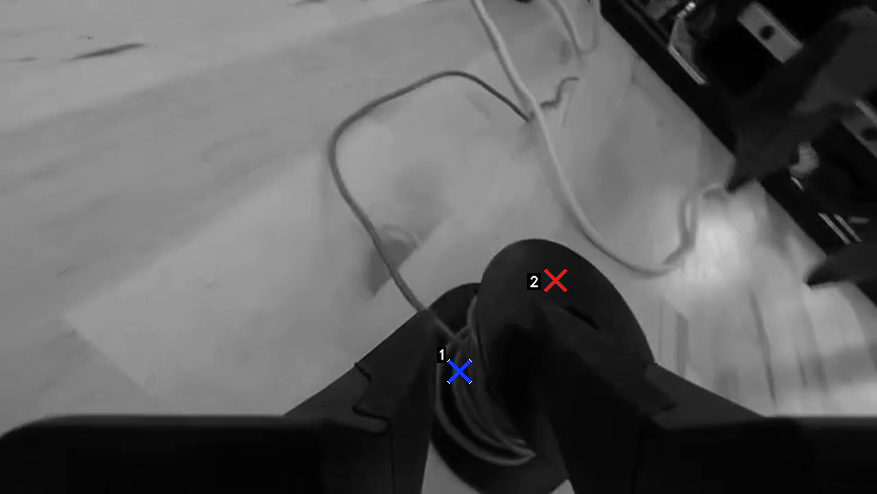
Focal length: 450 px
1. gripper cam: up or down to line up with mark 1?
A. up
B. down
B
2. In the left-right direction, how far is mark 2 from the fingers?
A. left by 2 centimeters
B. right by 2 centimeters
B
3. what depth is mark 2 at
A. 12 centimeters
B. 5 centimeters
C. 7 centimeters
A
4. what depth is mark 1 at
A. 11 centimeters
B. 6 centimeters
A
